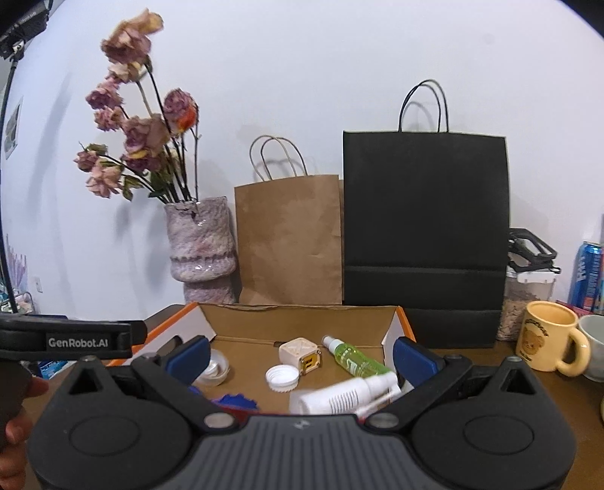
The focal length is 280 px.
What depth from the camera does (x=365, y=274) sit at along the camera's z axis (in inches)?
15.90

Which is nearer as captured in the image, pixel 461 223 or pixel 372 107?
pixel 461 223

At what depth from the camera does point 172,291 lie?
672 millimetres

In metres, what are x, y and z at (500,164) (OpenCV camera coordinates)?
(0.279, -0.153, 0.303)

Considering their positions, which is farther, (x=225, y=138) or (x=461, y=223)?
(x=225, y=138)

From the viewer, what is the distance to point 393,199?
371mm

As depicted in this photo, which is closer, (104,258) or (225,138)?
(225,138)

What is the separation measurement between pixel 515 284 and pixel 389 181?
0.261m

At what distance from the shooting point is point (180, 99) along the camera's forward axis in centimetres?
33.1

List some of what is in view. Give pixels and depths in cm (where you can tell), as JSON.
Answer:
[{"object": "black paper bag", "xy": [425, 226], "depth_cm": 36.5}, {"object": "white cap", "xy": [282, 378], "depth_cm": 33.1}, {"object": "white spray bottle", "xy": [344, 400], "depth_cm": 21.4}, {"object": "orange-edged cardboard box", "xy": [400, 320], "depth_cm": 35.6}, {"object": "blue can", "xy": [589, 275]}, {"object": "yellow mug", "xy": [547, 337]}]

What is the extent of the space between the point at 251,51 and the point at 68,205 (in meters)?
0.846

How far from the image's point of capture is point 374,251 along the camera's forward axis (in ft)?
1.294

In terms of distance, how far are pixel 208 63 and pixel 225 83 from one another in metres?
0.086

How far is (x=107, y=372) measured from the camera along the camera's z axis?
66 millimetres

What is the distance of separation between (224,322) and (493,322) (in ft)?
1.425

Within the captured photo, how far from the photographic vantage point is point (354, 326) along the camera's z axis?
410mm

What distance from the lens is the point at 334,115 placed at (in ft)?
1.492

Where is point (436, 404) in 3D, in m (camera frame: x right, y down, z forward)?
(0.036, 0.036, 0.064)
